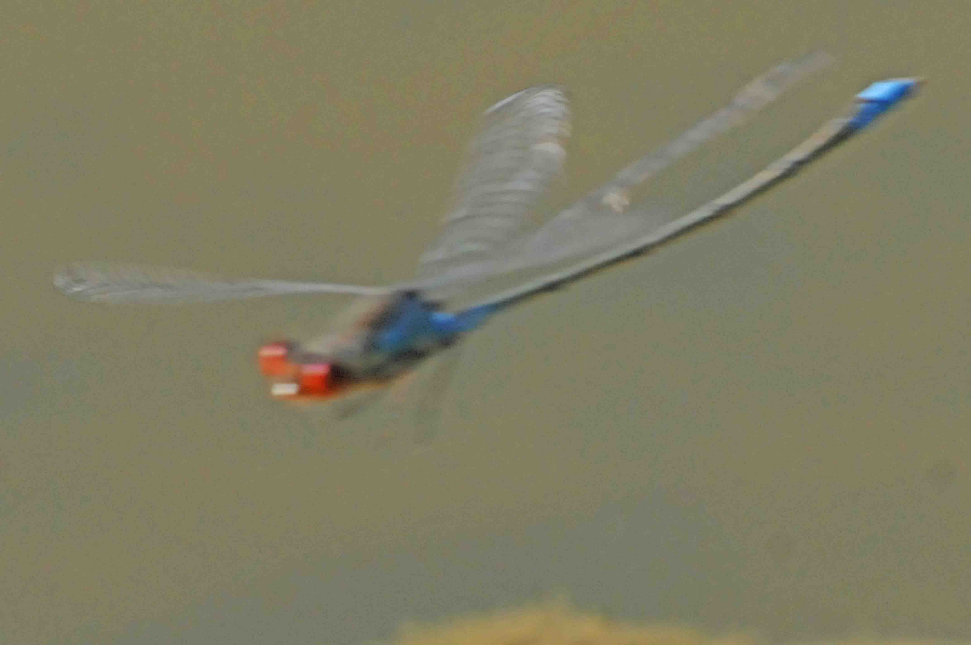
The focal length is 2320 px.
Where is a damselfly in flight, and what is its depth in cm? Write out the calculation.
Location: (491, 235)
Edges: (66, 293), (917, 84)
Size in the image = √((917 − 66)² + (293 − 84)²) = 876 px
Real size ≈ 4.0 cm
Distance from the camera = focal length × real size ÷ size in the image = 2320 × 4.0 ÷ 876 = 10.6 cm
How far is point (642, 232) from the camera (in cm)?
10.6
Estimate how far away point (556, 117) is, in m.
0.11
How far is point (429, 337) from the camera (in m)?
0.10
